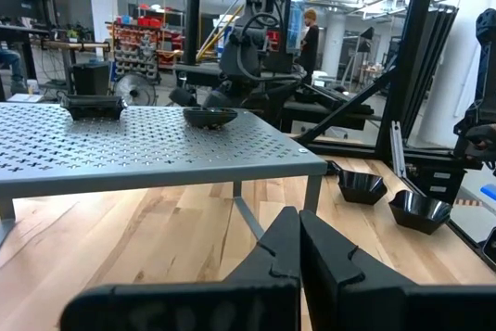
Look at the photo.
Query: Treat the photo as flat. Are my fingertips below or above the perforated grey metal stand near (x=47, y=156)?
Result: below
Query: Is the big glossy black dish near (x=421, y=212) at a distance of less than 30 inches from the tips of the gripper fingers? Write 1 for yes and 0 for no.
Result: 1
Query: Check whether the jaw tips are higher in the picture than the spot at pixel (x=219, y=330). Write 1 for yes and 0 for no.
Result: 1
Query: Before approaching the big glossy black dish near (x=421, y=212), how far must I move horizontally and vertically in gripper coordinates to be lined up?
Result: right: 9.0 inches; down: 7.0 inches
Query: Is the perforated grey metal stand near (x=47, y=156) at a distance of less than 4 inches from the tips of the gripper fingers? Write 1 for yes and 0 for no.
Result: 0
